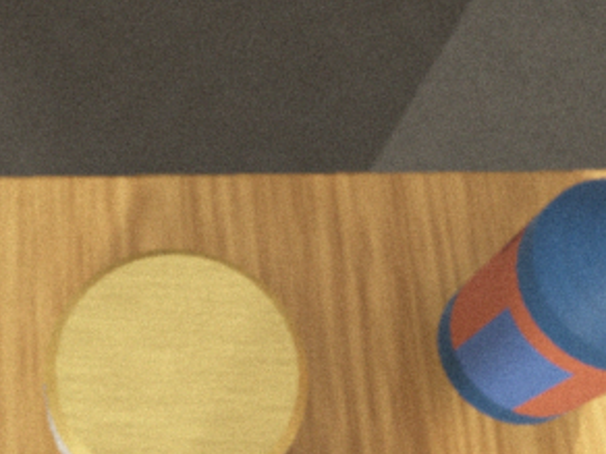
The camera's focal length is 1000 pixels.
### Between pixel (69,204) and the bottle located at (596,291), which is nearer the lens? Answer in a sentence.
Checking the bottle located at (596,291) against pixel (69,204), the one with less depth is the bottle located at (596,291).

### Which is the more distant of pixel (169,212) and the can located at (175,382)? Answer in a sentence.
Between pixel (169,212) and the can located at (175,382), the greater distance from the camera belongs to pixel (169,212).

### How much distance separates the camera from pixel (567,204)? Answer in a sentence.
The distance from the camera to pixel (567,204) is 11.8 in.

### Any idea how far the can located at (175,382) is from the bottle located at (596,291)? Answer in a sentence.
The bottle located at (596,291) lies at a distance from the can located at (175,382) of about 4.9 in.

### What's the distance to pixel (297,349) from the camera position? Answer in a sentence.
The estimated depth of pixel (297,349) from the camera is 12.7 in.

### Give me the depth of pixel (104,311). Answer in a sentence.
The depth of pixel (104,311) is 12.4 in.

